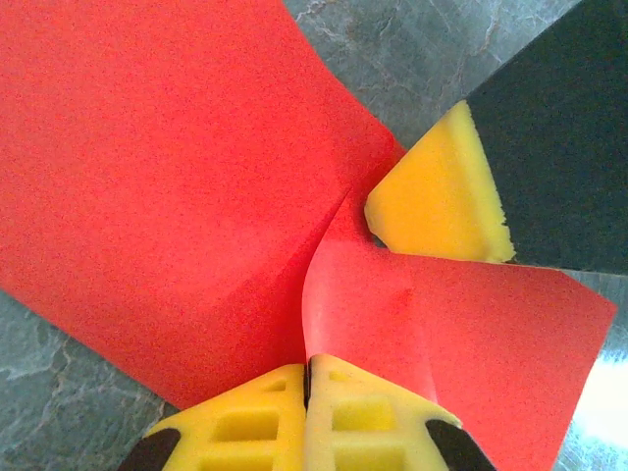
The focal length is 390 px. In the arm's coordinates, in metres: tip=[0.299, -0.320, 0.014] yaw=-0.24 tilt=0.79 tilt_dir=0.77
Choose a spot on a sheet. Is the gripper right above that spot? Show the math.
Sheet: pixel (147, 177)
Spot straight below the gripper: (311, 378)
Error right in the image: about -0.041 m
Error up in the image: about 0.046 m
Image right, in the arm's axes = (cos(yaw), sin(yaw)) = (cos(-0.24), sin(-0.24)) = (0.971, -0.238)
Image up, in the arm's axes = (-sin(yaw), cos(yaw)) = (0.238, 0.971)
Move = error right * image right + error up * image up = -0.041 * (0.971, -0.238) + 0.046 * (0.238, 0.971) = (-0.029, 0.054) m
Target = tip + move = (0.299, -0.320) + (-0.029, 0.054) = (0.270, -0.266) m
Distance to move = sqrt((-0.029)^2 + 0.054^2) = 0.061 m
Lined up (within 0.02 m)? 0.061 >= 0.02, so no
